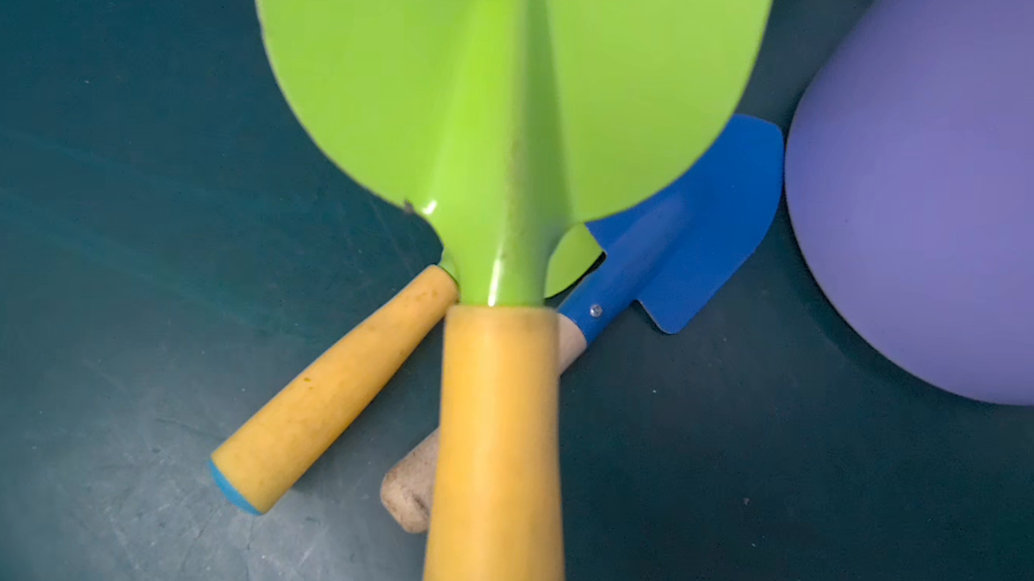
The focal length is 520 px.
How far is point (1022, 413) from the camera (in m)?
0.214
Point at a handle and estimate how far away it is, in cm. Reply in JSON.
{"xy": [260, 462], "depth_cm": 16.6}
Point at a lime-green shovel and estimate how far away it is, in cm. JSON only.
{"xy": [512, 52], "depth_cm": 8.0}
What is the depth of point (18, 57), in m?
0.233
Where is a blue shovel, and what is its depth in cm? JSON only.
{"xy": [673, 245], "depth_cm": 22.0}
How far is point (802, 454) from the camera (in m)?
0.208
